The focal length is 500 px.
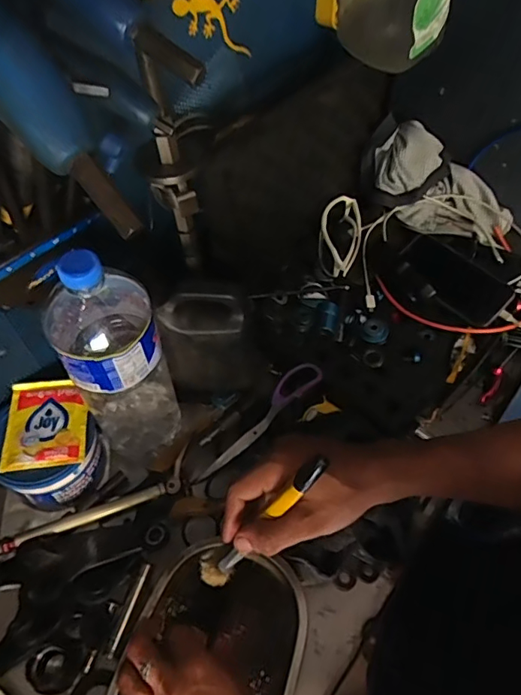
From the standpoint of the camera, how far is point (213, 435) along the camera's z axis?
0.611 m

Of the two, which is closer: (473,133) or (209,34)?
(209,34)

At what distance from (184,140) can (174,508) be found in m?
0.393

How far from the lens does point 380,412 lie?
1.888 feet

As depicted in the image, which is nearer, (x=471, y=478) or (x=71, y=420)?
(x=471, y=478)

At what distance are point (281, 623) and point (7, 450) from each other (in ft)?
1.065

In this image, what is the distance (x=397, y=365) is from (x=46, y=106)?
0.505m

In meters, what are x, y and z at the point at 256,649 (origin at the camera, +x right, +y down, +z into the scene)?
(-0.003, 0.298, 0.514)

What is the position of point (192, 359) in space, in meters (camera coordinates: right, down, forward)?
(-0.078, 0.013, 0.582)

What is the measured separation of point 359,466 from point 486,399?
1.023 ft

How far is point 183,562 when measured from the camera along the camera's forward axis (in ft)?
1.748

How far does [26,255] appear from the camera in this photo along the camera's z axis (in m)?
0.402

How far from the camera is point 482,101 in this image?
65.6 centimetres

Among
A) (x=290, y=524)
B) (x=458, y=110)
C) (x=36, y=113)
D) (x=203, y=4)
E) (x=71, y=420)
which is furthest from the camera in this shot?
(x=458, y=110)

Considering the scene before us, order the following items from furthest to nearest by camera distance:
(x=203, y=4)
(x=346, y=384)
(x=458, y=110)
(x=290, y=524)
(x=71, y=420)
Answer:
(x=458, y=110) → (x=346, y=384) → (x=71, y=420) → (x=203, y=4) → (x=290, y=524)

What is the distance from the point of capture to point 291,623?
51.6cm

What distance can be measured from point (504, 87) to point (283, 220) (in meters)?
0.334

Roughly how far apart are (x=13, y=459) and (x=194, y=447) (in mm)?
195

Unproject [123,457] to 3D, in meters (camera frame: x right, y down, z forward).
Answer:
(-0.161, 0.128, 0.605)

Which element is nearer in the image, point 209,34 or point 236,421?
point 209,34

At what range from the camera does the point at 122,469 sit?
609 mm

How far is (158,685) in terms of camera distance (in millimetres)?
427

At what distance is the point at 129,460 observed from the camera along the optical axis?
23.77 inches
